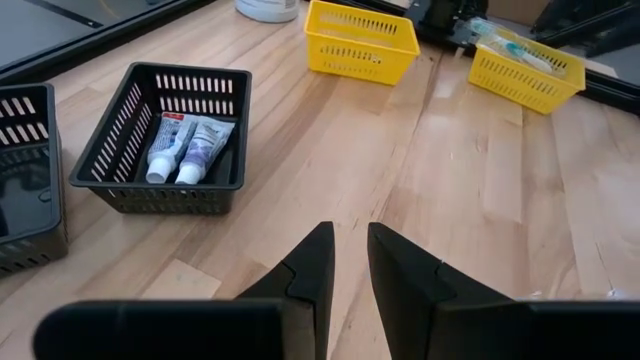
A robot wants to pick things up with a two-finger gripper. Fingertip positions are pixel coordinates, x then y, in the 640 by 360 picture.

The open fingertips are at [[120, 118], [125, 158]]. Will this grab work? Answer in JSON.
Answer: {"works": false, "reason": "too_narrow"}

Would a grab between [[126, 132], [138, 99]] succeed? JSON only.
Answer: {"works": false, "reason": "too_narrow"}

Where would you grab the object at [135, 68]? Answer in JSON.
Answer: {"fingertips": [[141, 170], [213, 175]]}

